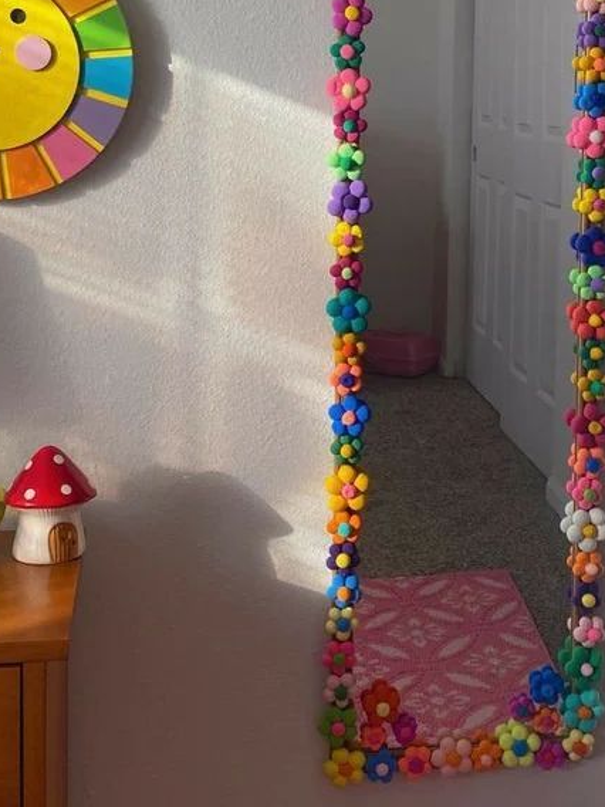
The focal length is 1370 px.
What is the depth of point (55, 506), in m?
1.731
